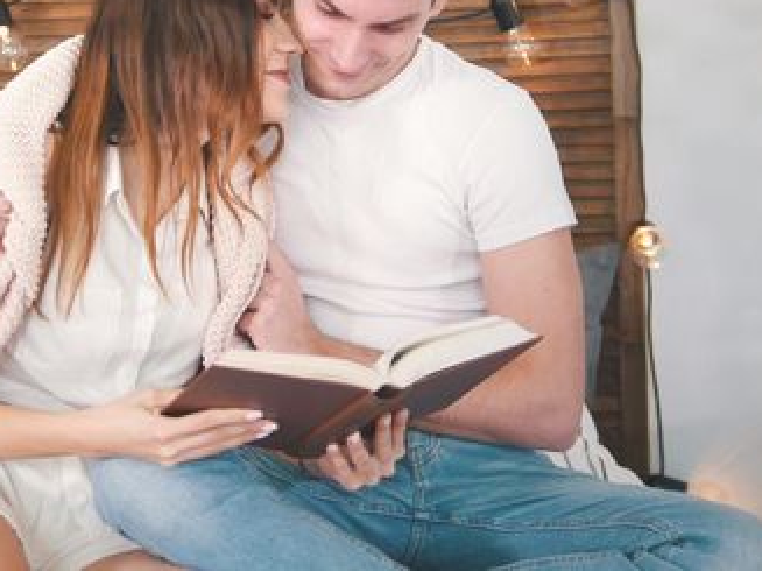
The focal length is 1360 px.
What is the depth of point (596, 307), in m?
2.617
